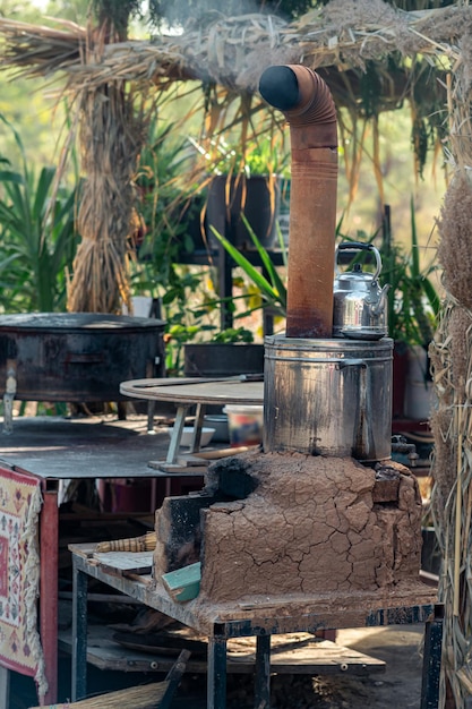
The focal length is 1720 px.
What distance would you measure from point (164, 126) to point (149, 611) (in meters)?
5.63

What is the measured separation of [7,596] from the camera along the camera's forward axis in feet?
24.4

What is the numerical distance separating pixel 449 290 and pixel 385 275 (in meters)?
3.61

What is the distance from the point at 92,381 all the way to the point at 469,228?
122 inches

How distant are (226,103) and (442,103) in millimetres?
1234

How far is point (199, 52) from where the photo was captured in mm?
8541

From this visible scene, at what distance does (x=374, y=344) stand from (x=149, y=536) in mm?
1366

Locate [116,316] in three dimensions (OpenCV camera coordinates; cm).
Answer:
(-65, -20, 927)

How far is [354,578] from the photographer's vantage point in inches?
221

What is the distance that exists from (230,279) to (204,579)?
6.32 metres

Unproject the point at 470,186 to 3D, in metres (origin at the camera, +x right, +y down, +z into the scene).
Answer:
(0.85, -0.61, 6.21)

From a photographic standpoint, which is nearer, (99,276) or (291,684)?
(291,684)

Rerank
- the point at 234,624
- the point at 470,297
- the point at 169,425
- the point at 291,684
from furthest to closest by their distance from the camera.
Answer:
the point at 169,425 > the point at 291,684 > the point at 470,297 > the point at 234,624

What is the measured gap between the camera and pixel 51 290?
39.6 ft

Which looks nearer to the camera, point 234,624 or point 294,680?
point 234,624

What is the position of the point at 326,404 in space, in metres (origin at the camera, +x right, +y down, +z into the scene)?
(0.30, 0.17, 5.70)

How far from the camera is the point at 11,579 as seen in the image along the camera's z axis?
7.36m

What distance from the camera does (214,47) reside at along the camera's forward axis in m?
8.37

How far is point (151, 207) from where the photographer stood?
11908mm

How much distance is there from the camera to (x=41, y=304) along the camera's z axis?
473 inches

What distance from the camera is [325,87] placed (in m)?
5.96

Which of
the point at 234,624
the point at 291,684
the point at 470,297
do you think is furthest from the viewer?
the point at 291,684

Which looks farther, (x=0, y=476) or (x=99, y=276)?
(x=99, y=276)
